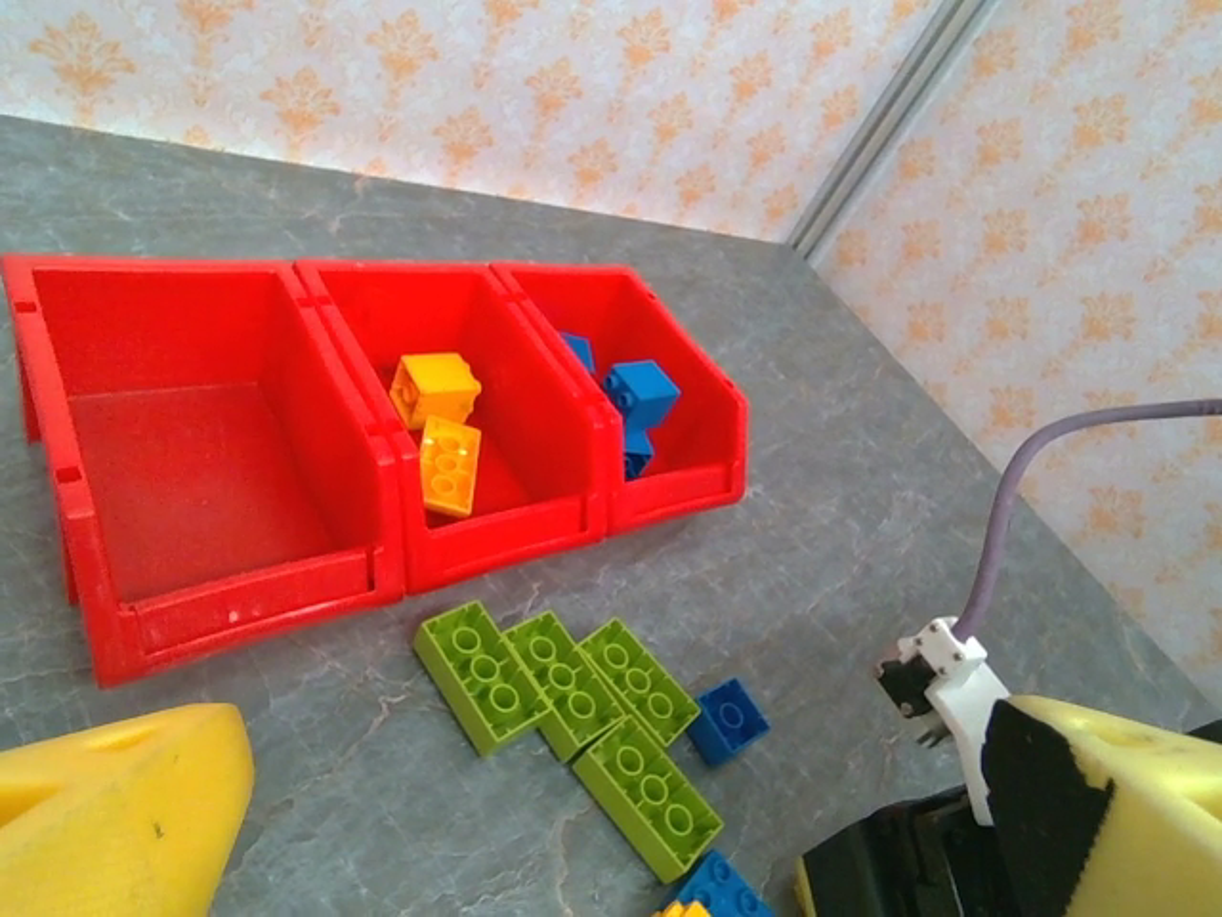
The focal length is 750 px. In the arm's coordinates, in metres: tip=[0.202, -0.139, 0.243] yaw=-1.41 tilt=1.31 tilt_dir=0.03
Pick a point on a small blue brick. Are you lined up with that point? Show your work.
Small blue brick: at (726, 721)
Spot straight below the gripper: below the image
Error right in the image ~ 0.169 m
Error up in the image ~ 0.149 m
Image right, in the arm's axes = (cos(yaw), sin(yaw)) = (cos(-1.41), sin(-1.41)) = (0.160, -0.987)
Image up, in the arm's axes = (-sin(yaw), cos(yaw)) = (0.987, 0.160)
Move = error right * image right + error up * image up = 0.169 * (0.160, -0.987) + 0.149 * (0.987, 0.160) = (0.174, -0.143) m
Goal = tip + move = (0.202, -0.139) + (0.174, -0.143) = (0.376, -0.282) m
Distance to move = sqrt(0.174**2 + (-0.143)**2) = 0.225 m
Lined up (within 0.02 m)? 0.225 >= 0.02, so no
